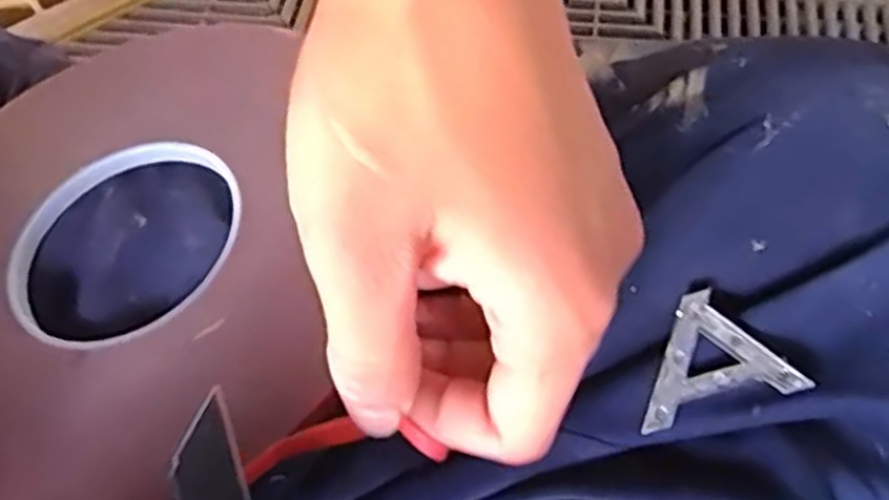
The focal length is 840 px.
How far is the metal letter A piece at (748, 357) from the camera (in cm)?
23.9
